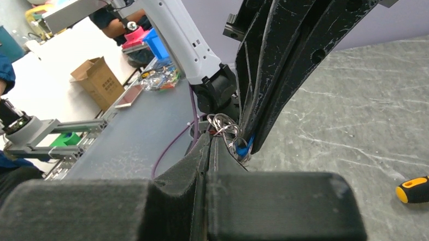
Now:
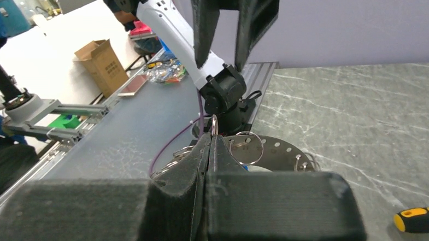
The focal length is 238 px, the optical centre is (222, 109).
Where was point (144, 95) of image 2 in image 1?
[140, 104]
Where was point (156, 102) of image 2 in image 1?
[153, 109]
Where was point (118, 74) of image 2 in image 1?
[116, 90]
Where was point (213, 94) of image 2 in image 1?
[204, 93]
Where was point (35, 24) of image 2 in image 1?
[29, 50]
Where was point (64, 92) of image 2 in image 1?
[64, 114]
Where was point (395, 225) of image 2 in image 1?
[398, 197]
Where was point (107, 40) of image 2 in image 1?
[102, 57]
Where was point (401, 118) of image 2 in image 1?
[395, 93]
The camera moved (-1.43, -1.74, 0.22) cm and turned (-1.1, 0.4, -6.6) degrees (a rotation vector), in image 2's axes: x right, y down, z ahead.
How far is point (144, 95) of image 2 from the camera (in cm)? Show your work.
In image 1: (140, 104)
Lens distortion: small
With the camera's turn undone = (140, 104) rotated by (1.1, -0.4, 6.6) degrees = (139, 90)
Disparity in x = 139 - 144 = -5 px, too small to triangulate
Depth ≈ 81.8 cm
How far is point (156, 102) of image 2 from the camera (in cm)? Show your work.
In image 1: (153, 109)
Lens distortion: small
With the camera's turn undone = (153, 109) rotated by (1.1, -0.4, 6.6) degrees = (152, 96)
Disparity in y = 96 - 102 = -6 px, too small to triangulate
Depth ≈ 75.2 cm
